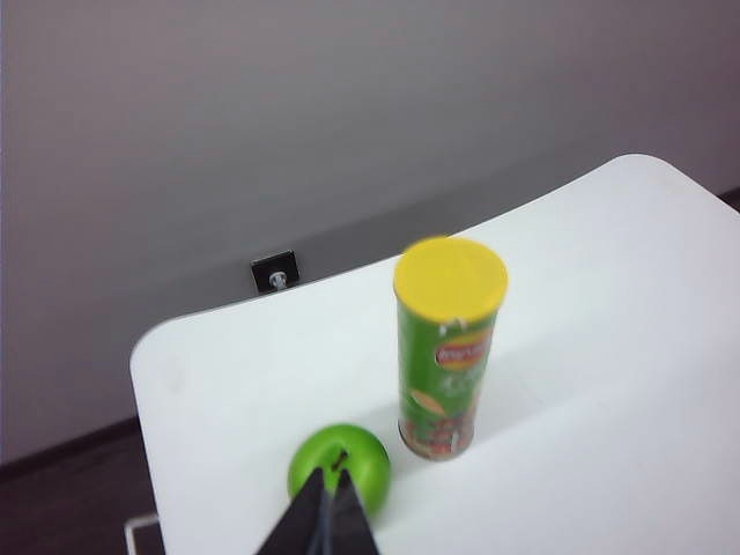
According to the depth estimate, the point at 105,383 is 107 centimeters from the camera.
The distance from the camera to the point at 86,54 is 65 centimeters.
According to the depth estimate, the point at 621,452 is 45 centimeters from the camera.
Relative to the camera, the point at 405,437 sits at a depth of 45 centimeters.
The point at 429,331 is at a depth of 31 centimeters.
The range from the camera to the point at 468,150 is 103 centimeters.
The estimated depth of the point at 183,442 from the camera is 48 centimeters.
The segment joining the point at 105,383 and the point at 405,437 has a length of 85 centimeters.
